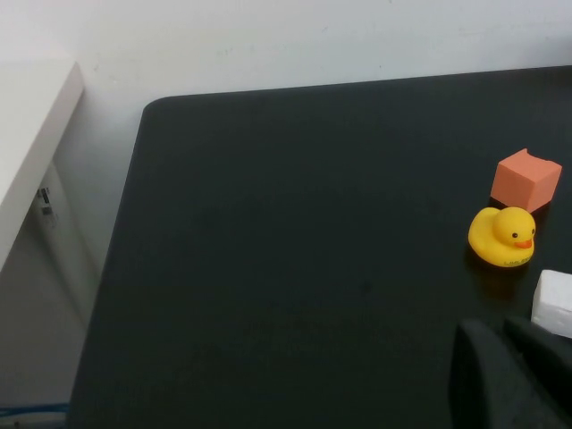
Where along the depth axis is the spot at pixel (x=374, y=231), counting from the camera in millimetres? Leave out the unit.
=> 467
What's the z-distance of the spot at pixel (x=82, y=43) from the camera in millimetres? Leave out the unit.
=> 647
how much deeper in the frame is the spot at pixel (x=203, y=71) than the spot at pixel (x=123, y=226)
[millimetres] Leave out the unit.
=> 185
